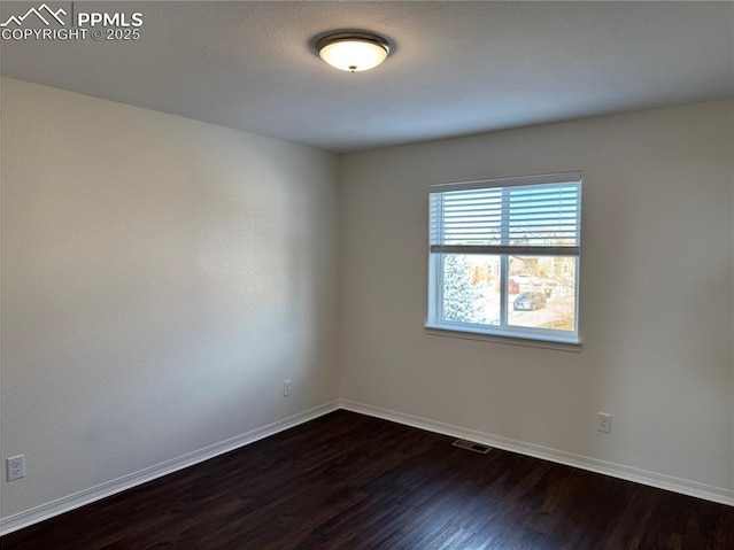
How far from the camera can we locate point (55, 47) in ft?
7.24

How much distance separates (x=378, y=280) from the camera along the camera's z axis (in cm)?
453

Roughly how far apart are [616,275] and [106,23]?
10.6 feet

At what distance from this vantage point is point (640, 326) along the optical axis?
3.22m

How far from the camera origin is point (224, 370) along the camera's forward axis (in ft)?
12.2

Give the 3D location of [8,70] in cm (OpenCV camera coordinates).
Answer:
(-183, -104, 248)

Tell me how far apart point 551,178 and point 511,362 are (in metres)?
1.42

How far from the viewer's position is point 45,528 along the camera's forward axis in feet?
8.68

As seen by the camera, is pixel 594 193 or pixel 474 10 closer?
pixel 474 10

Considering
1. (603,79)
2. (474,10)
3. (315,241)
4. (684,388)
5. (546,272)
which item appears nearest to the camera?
(474,10)

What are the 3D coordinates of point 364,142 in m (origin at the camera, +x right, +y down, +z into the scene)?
(-0.02, -1.14, 4.20)

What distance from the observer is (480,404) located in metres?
3.93

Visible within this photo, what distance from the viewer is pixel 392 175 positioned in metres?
4.39

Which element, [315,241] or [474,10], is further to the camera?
[315,241]

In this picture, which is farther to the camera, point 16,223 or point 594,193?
point 594,193

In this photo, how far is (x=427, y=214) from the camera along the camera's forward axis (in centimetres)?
420

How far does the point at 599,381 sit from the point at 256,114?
3.00 meters

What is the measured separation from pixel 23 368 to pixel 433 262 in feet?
9.81

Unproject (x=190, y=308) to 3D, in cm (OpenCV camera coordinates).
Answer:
(-126, 24, 347)

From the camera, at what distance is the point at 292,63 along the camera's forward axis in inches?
94.3

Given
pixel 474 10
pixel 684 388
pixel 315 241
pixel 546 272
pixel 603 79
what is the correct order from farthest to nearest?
pixel 315 241
pixel 546 272
pixel 684 388
pixel 603 79
pixel 474 10

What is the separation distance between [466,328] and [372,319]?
954 mm

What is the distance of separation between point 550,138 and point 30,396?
3712mm
